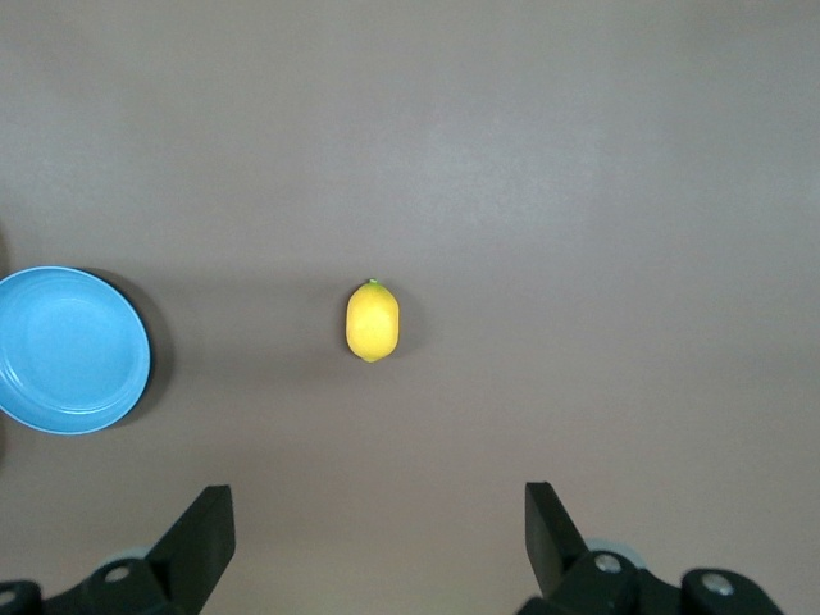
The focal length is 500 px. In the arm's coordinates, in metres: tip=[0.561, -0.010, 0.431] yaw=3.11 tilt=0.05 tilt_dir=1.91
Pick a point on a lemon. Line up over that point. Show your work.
Lemon: pixel (372, 306)
Going straight down, the gripper lands at: (393, 309)
Offset right in the image: about -0.022 m
Offset up in the image: about 0.004 m
Image right, in the arm's axes = (cos(yaw), sin(yaw)) = (cos(3.11), sin(3.11)) = (-1.000, 0.032)
Image up, in the arm's axes = (-sin(yaw), cos(yaw)) = (-0.032, -1.000)
Move = offset right * image right + offset up * image up = -0.022 * (-1.000, 0.032) + 0.004 * (-0.032, -1.000) = (0.022, -0.005) m
Goal = tip + move = (0.561, -0.010) + (0.022, -0.005) = (0.583, -0.015) m
Length of the move = sqrt(0.022^2 + (-0.005)^2) = 0.023 m
Already lined up (within 0.02 m)? 0.023 >= 0.02, so no
